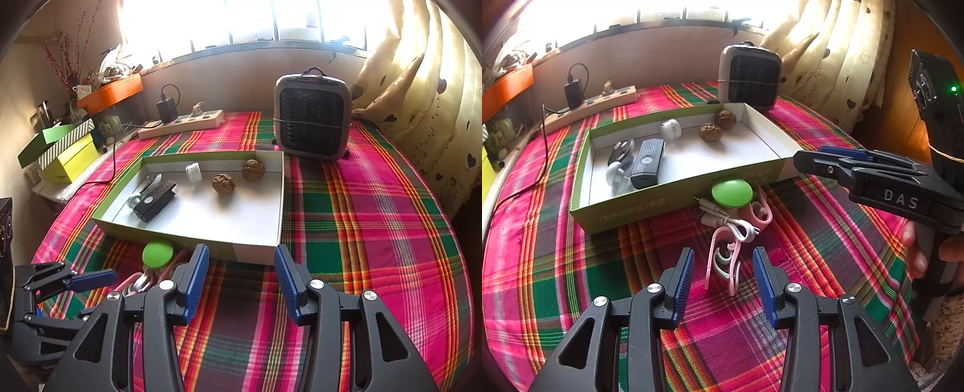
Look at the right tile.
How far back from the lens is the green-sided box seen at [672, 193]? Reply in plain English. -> The distance between the lens and the green-sided box seen at [672, 193] is 14 cm.
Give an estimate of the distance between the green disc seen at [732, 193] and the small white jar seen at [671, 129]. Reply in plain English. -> In the real scene, the green disc seen at [732, 193] and the small white jar seen at [671, 129] are separated by 13 cm, point to point.
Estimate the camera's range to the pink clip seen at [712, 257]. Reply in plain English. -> The camera's distance to the pink clip seen at [712, 257] comes out to 12 cm.
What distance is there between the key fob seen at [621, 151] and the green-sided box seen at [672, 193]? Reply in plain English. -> The green-sided box seen at [672, 193] lies at a distance from the key fob seen at [621, 151] of about 10 cm.
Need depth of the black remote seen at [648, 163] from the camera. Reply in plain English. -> The camera's distance to the black remote seen at [648, 163] comes out to 17 cm.
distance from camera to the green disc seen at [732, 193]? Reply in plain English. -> The green disc seen at [732, 193] is at a depth of 14 cm.
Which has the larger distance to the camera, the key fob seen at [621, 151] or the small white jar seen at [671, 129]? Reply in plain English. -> Between the key fob seen at [621, 151] and the small white jar seen at [671, 129], the greater distance from the camera belongs to the small white jar.
